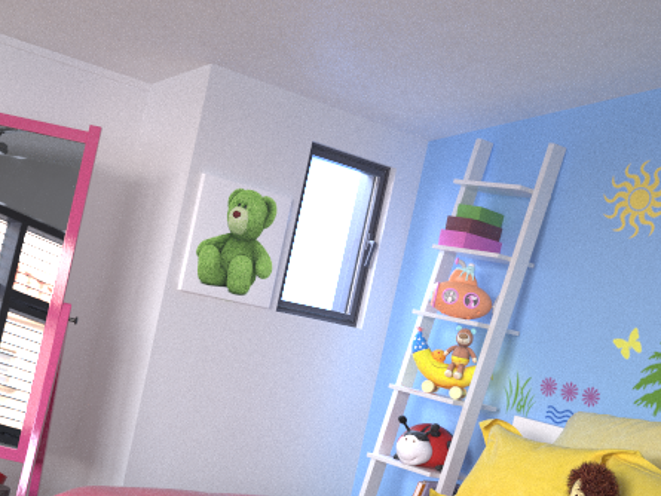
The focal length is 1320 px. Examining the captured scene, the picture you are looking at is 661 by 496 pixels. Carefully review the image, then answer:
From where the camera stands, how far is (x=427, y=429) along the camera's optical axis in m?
5.06

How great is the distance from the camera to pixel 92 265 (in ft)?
16.5

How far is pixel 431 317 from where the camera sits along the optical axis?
5.14 metres

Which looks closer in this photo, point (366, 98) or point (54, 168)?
point (54, 168)

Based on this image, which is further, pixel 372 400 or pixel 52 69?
pixel 372 400

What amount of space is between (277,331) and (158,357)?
58 cm

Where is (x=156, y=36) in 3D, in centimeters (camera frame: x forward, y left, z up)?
(463, 61, 73)

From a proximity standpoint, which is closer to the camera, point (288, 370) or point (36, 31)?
point (36, 31)

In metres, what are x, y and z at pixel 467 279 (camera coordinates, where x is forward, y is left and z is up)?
(5.14, -0.53, -0.13)

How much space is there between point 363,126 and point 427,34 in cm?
96

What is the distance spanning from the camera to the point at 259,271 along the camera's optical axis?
16.8 ft

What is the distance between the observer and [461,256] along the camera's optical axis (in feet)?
17.6

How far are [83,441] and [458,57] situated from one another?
6.61 feet

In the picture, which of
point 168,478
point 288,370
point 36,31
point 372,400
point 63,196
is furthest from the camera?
point 372,400

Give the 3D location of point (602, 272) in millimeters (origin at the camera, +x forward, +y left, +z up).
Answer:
(4949, -1005, -95)

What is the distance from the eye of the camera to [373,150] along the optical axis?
5.49 metres

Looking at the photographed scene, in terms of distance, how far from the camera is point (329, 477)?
18.1 ft

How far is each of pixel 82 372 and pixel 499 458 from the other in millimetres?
1709

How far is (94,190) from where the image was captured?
5.01m

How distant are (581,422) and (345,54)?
5.04 ft

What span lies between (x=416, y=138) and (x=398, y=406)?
3.84ft

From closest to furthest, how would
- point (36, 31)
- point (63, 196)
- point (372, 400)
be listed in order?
point (63, 196) < point (36, 31) < point (372, 400)

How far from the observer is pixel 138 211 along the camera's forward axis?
503 centimetres
